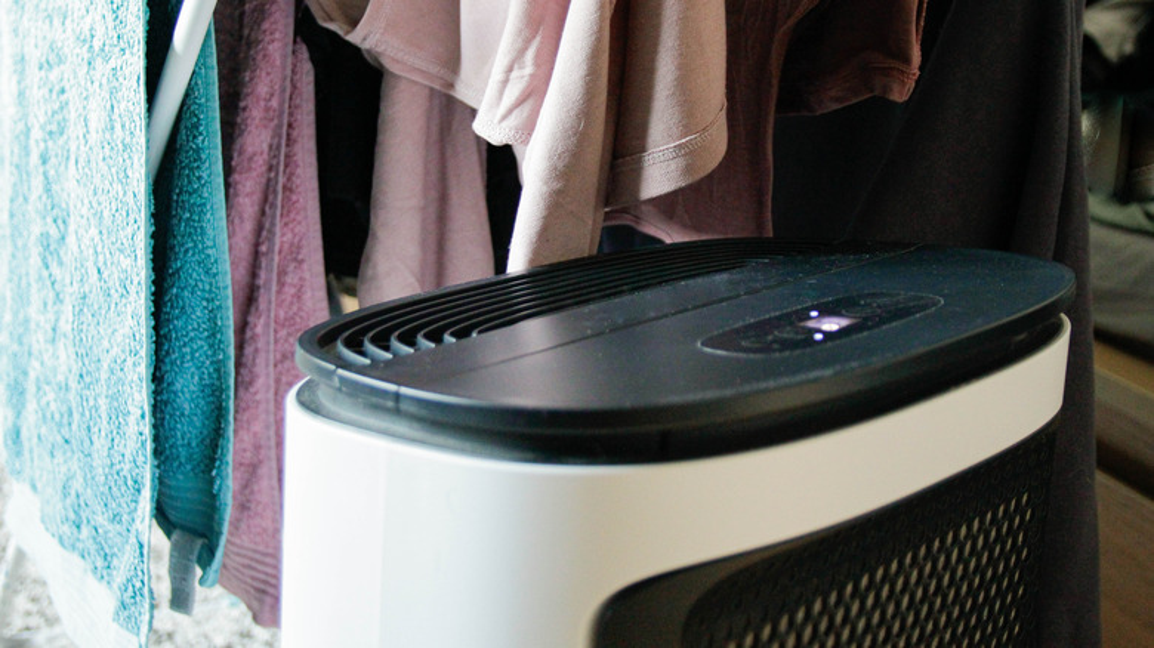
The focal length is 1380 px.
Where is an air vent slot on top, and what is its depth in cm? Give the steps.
Pixel: (534, 296)
Edges: (317, 341), (827, 247)
Span in pixels = √((827 − 317)² + (341 − 247)²) = 519 px
Actual span ≈ 24.0 cm
Depth = focal length × actual span ÷ span in pixels = 1380 × 24.0 ÷ 519 = 63.8 cm
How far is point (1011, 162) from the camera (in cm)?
84.6
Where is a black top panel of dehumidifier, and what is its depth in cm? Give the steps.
Pixel: (682, 346)
Edges: (304, 388), (1067, 299)
Span in pixels = √((1067 − 304)² + (388 − 299)²) = 768 px
Actual span ≈ 31.2 cm
Depth = focal length × actual span ÷ span in pixels = 1380 × 31.2 ÷ 768 = 56.1 cm
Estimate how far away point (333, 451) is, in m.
0.520
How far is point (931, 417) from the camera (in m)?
0.556
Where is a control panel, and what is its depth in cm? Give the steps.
Pixel: (820, 323)
Edges: (704, 346), (941, 299)
Span in pixels = √((941 − 704)² + (346 − 299)²) = 242 px
Actual span ≈ 10.3 cm
Depth = focal length × actual span ÷ span in pixels = 1380 × 10.3 ÷ 242 = 58.7 cm
